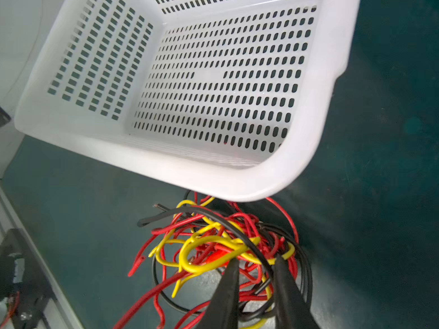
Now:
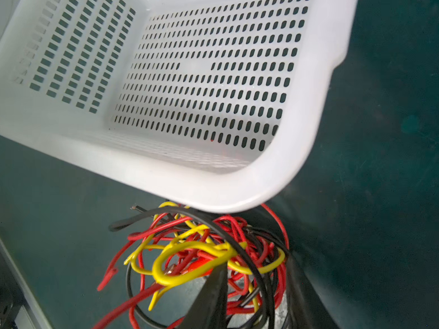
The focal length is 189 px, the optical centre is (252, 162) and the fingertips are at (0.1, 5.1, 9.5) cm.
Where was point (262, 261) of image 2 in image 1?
[273, 254]
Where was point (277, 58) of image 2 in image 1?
[286, 66]
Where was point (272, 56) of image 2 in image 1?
[281, 64]
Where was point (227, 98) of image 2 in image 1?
[239, 103]
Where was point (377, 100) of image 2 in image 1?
[380, 103]
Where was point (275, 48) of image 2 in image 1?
[283, 57]
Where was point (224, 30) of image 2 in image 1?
[235, 41]
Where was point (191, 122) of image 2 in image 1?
[206, 126]
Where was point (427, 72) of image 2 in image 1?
[428, 75]
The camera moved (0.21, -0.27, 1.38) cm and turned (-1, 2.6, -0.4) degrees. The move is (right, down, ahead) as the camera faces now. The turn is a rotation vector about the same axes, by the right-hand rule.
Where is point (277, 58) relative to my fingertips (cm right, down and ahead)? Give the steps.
In image 1: (286, 66)
Lens distortion: small
Corrected for the turn = (286, 66) rotated by (1, -2.6, 0.4) degrees = (278, 63)
Shift in y = 63 - 58 = 5 px, too small to triangulate
Depth ≈ 19.5 cm
Right of the camera ≈ 2.6 cm
Down from the camera ≈ -10.0 cm
Offset = (right, down, depth) - fingertips = (2.6, -10.0, 19.5) - (0.1, 5.1, 9.5) = (2.5, -15.1, 10.0) cm
Would the fingertips close on that exact spot? no
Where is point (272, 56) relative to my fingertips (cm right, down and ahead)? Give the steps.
In image 1: (281, 64)
Lens distortion: small
Corrected for the turn = (281, 64) rotated by (1, -2.6, 0.4) degrees = (273, 61)
Shift in y = 61 - 56 = 5 px, too small to triangulate
Depth ≈ 19.7 cm
Right of the camera ≈ 2.0 cm
Down from the camera ≈ -10.3 cm
Offset = (right, down, depth) - fingertips = (2.0, -10.3, 19.7) - (0.1, 5.1, 9.5) = (1.9, -15.4, 10.2) cm
Would the fingertips close on that exact spot? no
